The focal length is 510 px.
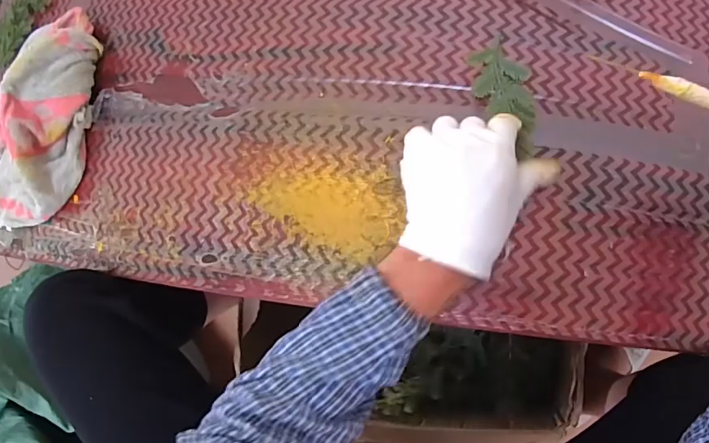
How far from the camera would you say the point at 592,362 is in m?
0.656

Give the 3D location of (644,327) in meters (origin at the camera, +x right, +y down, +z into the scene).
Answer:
(0.239, 0.085, 0.361)

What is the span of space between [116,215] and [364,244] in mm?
280

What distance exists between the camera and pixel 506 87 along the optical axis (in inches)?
15.96

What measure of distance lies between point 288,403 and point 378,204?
0.193 m

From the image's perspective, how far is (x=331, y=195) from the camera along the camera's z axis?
44.5cm

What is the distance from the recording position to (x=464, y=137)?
1.122 ft

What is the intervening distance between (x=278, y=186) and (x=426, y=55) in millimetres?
179

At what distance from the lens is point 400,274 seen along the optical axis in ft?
1.094

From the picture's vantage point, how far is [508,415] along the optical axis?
23.13 inches

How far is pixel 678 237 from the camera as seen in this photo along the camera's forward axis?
1.193 feet

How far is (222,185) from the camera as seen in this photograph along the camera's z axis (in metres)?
0.475

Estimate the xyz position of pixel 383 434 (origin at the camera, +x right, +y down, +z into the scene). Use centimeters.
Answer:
(3.2, 27.8, 61.8)

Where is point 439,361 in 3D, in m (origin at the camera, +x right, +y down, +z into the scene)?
(0.106, 0.176, 0.611)

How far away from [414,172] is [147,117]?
33.0cm

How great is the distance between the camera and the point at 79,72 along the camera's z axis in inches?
20.15
